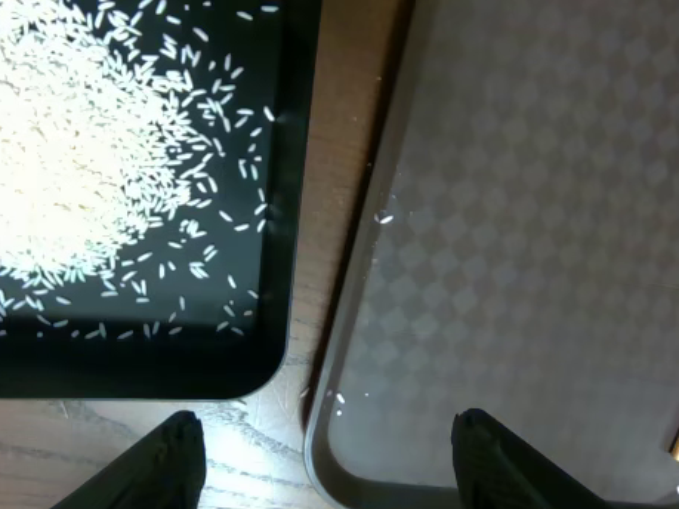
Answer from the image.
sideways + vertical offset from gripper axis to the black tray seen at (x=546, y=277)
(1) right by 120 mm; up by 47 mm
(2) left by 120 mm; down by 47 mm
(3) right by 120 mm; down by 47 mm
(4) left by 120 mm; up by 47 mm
3
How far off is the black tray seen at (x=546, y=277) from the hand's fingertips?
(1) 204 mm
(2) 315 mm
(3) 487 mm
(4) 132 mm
1
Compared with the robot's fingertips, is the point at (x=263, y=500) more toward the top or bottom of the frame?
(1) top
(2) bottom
2
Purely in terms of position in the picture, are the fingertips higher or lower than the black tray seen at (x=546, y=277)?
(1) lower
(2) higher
1
